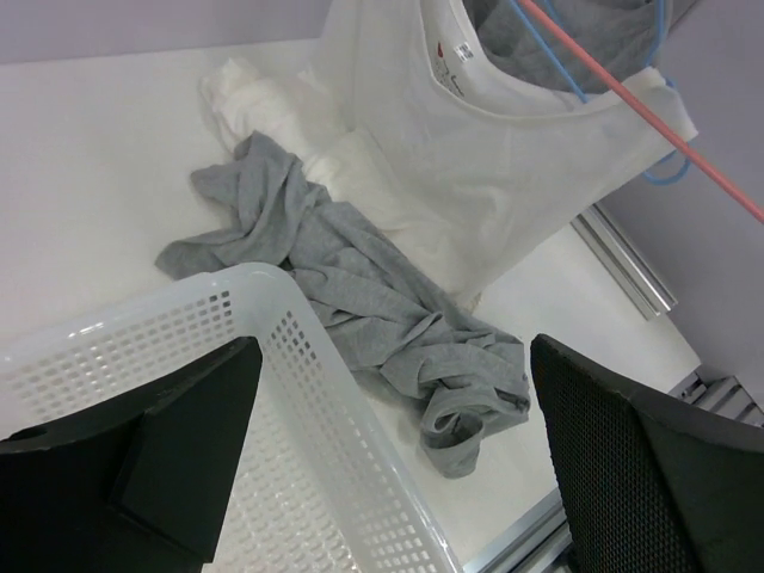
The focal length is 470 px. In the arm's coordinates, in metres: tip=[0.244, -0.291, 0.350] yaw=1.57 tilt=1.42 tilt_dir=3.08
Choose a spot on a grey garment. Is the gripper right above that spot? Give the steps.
Grey garment: pixel (396, 328)
Going straight down, the gripper lands at: (273, 485)
Offset right in the image: about 0.098 m
Offset up in the image: about 0.143 m
Image right, in the arm's axes = (cos(yaw), sin(yaw)) = (cos(1.57), sin(1.57)) = (0.001, 1.000)
Image up, in the arm's axes = (-sin(yaw), cos(yaw)) = (-1.000, 0.001)
Move = offset right * image right + offset up * image up = 0.098 * (0.001, 1.000) + 0.143 * (-1.000, 0.001) = (-0.143, 0.098) m
Target = tip + move = (0.244, -0.291) + (-0.143, 0.098) = (0.101, -0.193) m
Distance to move = sqrt((-0.143)^2 + 0.098^2) = 0.173 m
Lined up (within 0.02 m)? 0.173 >= 0.02, so no
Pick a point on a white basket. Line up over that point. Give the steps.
White basket: pixel (325, 500)
Going straight down, the gripper lands at: (273, 485)
Offset right in the image: about 0.047 m
Offset up in the image: about -0.011 m
Image right, in the arm's axes = (cos(yaw), sin(yaw)) = (cos(1.57), sin(1.57)) = (0.001, 1.000)
Image up, in the arm's axes = (-sin(yaw), cos(yaw)) = (-1.000, 0.001)
Move = offset right * image right + offset up * image up = 0.047 * (0.001, 1.000) + (-0.011) * (-1.000, 0.001) = (0.011, 0.047) m
Target = tip + move = (0.244, -0.291) + (0.011, 0.047) = (0.255, -0.244) m
Distance to move = sqrt(0.011^2 + 0.047^2) = 0.048 m
Lined up already (within 0.02 m)? 0.048 >= 0.02, so no
